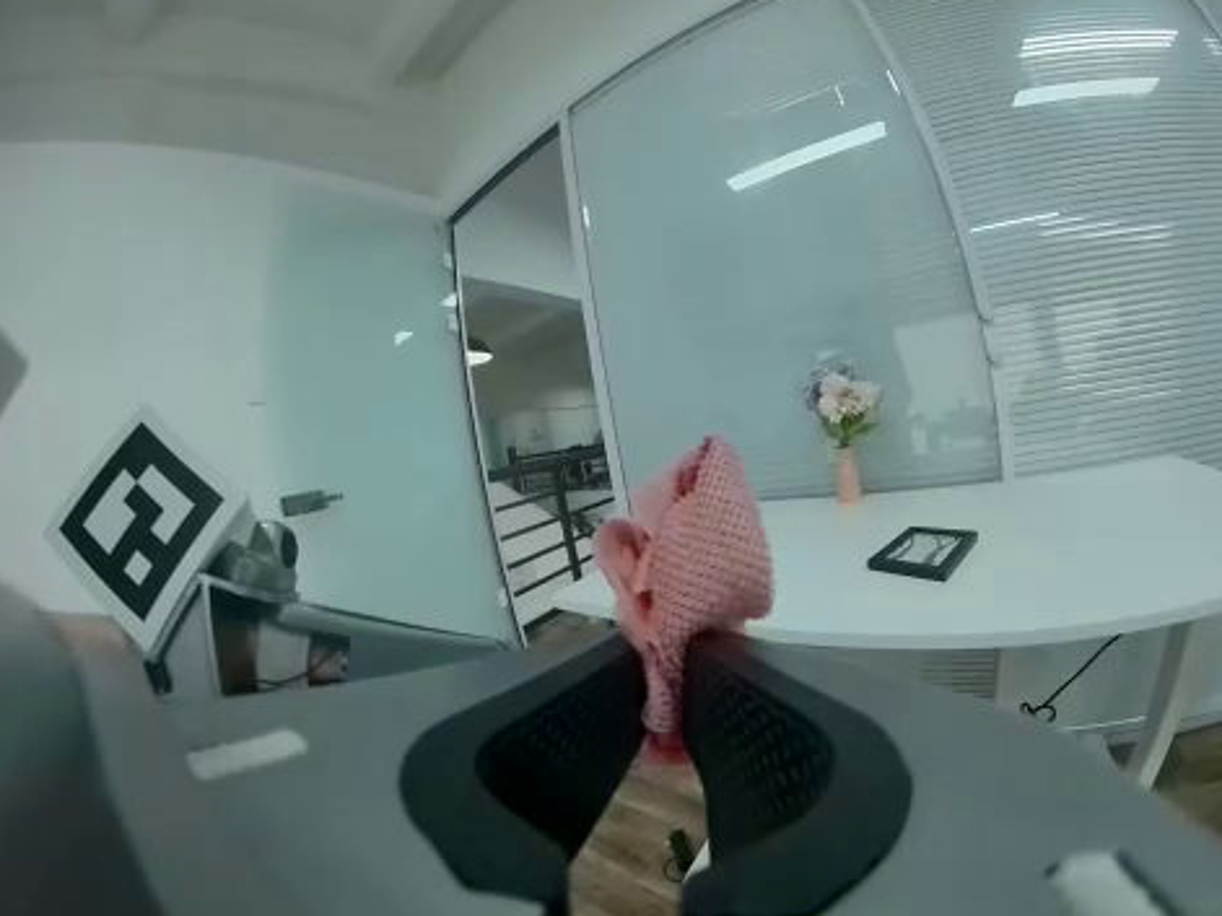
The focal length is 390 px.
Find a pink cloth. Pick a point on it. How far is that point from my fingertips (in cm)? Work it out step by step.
Where the fingertips would meet: at (640, 620), depth: about 10.7 cm
Pink cloth: at (688, 566), depth: about 10.0 cm
Ahead = object depth - fingertip depth = 10.0 - 10.7 = -0.7 cm
Right of the fingertips: about 1.3 cm
Down from the fingertips: about -1.9 cm
Distance = sqrt(ahead^2 + right^2 + down^2) = sqrt((-0.7)^2 + 1.3^2 + (-1.9)^2) = 2.4 cm
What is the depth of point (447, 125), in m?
1.31
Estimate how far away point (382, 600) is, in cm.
136.6
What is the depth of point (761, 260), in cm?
97.8
